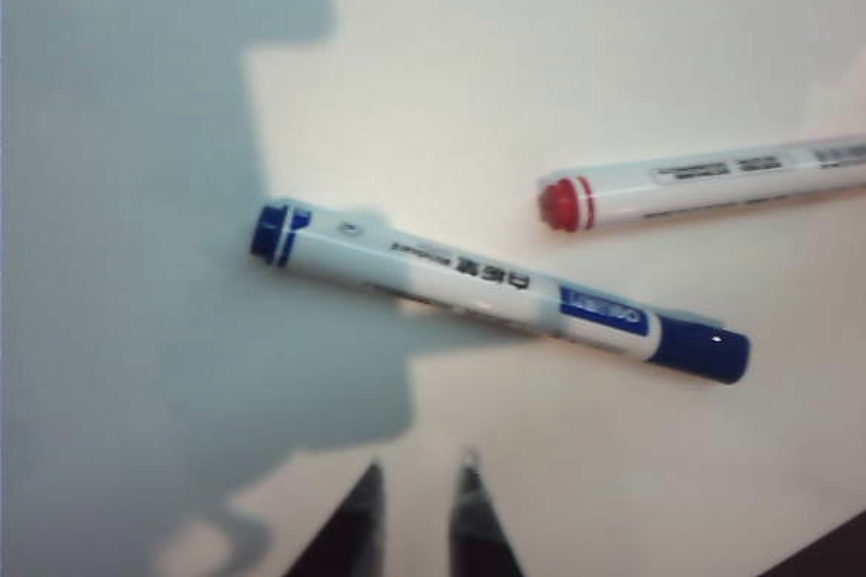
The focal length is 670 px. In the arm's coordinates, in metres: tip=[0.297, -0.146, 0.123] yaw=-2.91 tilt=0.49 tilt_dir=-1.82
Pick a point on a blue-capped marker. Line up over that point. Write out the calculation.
Blue-capped marker: at (304, 239)
Spot straight below the gripper: (372, 334)
Gap right in the image ~ -0.018 m
Gap up in the image ~ 0.028 m
Image right, in the arm's axes = (cos(yaw), sin(yaw)) = (cos(-2.91), sin(-2.91)) = (-0.973, -0.230)
Image up, in the arm's axes = (-sin(yaw), cos(yaw)) = (0.230, -0.973)
Move = gap right * image right + gap up * image up = -0.018 * (-0.973, -0.230) + 0.028 * (0.230, -0.973) = (0.024, -0.023) m
Goal = tip + move = (0.297, -0.146) + (0.024, -0.023) = (0.321, -0.169) m
Distance to move = sqrt(0.024**2 + (-0.023)**2) = 0.033 m
Lined up before moving (within 0.02 m)? 0.033 >= 0.02, so no
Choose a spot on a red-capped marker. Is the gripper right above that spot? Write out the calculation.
Red-capped marker: at (587, 198)
Spot straight below the gripper: (372, 334)
Gap right in the image ~ 0.054 m
Gap up in the image ~ 0.039 m
Image right, in the arm's axes = (cos(yaw), sin(yaw)) = (cos(-2.91), sin(-2.91)) = (-0.973, -0.230)
Image up, in the arm's axes = (-sin(yaw), cos(yaw)) = (0.230, -0.973)
Move = gap right * image right + gap up * image up = 0.054 * (-0.973, -0.230) + 0.039 * (0.230, -0.973) = (-0.044, -0.050) m
Goal = tip + move = (0.297, -0.146) + (-0.044, -0.050) = (0.253, -0.196) m
Distance to move = sqrt((-0.044)**2 + (-0.050)**2) = 0.067 m
Lined up (within 0.02 m)? 0.067 >= 0.02, so no
